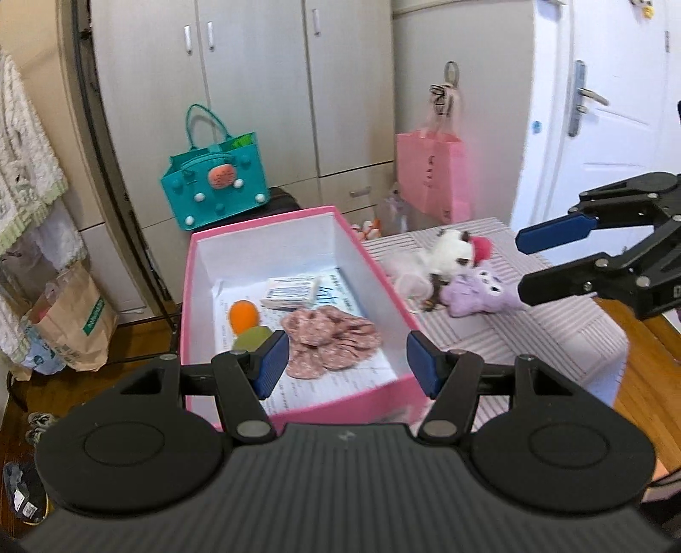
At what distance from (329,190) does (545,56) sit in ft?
3.068

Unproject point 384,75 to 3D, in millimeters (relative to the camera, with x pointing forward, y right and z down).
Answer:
(1066, 154, -727)

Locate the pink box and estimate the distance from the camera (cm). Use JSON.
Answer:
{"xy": [355, 263], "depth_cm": 40.2}

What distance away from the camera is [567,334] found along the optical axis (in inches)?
14.54

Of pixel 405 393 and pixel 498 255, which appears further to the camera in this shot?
pixel 498 255

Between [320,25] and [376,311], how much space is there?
3.327 feet

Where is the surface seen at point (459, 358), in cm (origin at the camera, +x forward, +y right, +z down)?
(10.4, 4.1, 3.4)

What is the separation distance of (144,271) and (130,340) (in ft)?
1.933

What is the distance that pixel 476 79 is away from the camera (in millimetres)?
736

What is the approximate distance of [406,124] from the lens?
1.168m

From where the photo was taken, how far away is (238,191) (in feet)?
2.928

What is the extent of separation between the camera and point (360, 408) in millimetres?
227

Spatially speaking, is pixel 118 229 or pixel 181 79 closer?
pixel 181 79

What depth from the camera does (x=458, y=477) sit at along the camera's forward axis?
0.043m

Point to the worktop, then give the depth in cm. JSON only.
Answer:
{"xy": [532, 340], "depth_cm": 37.0}

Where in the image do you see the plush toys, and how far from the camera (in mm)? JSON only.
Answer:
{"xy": [456, 269], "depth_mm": 441}

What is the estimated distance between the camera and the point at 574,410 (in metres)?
0.056

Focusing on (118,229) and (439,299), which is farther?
(118,229)

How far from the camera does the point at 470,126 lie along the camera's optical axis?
0.833m

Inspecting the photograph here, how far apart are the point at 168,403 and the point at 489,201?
37.19 inches
